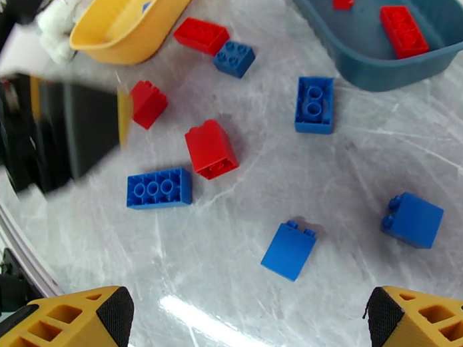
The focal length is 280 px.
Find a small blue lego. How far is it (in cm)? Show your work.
Position in the image: (288, 251)
Edge pixels: (271, 240), (307, 258)
Apparent size = √((307 - 271)² + (258 - 240)²) = 40 px
Real size ≈ 3.2 cm
Distance from the camera = focal length · real size / apparent size = 280 · 3.2 / 40 = 22.4 cm
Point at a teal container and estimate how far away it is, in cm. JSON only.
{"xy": [374, 63], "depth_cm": 18.2}
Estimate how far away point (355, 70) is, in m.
0.21
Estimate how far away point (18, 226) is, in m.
0.34
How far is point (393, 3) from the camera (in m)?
0.26
